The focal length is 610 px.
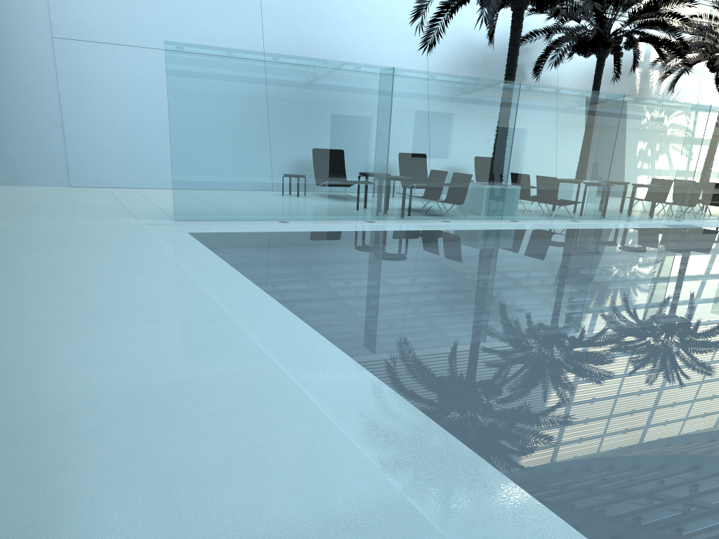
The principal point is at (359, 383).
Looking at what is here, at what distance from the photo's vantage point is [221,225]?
33.1ft

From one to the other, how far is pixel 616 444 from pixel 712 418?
0.86 m

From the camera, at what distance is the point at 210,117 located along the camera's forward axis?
9853 mm

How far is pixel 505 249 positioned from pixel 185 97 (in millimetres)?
5539

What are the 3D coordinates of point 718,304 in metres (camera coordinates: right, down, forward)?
(3.93, -0.86, 6.69)

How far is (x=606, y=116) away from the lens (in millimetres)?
13217

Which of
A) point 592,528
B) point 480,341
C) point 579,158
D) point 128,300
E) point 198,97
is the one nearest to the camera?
point 592,528

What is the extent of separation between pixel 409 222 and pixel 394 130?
1.66m

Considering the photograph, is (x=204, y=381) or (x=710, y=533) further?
(x=204, y=381)

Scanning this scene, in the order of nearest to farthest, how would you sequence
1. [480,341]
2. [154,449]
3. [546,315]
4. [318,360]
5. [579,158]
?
[154,449], [318,360], [480,341], [546,315], [579,158]

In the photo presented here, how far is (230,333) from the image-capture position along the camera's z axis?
4649mm

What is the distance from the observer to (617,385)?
4175mm

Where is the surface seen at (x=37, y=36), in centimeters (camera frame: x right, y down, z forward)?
(-729, -786, 1385)

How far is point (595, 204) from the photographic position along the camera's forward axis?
13972 mm

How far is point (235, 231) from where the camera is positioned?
970cm

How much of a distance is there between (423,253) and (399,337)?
4.22 m

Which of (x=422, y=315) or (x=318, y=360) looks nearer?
(x=318, y=360)

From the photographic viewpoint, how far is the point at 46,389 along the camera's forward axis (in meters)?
3.49

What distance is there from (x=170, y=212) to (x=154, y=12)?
7.01 meters

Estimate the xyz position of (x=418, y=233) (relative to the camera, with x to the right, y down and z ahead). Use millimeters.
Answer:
(1026, -2626, 10713)

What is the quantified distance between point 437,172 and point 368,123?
1750mm

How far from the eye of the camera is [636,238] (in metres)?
11.6

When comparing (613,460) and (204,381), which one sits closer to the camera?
(613,460)
